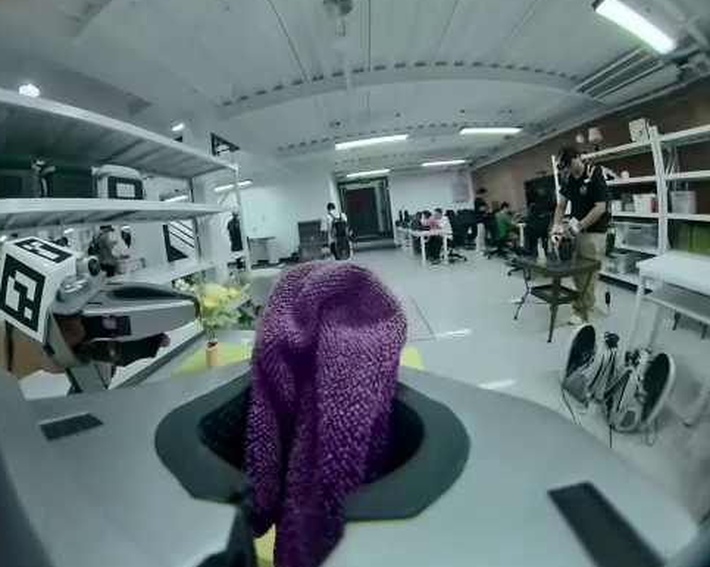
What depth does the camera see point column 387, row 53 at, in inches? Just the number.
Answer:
62.3
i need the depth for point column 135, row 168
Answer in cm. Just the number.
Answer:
106.9
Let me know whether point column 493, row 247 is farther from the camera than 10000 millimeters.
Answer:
no
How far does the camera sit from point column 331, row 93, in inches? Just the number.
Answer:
77.2
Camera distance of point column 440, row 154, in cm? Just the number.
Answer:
485.0
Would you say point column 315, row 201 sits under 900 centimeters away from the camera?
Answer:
yes
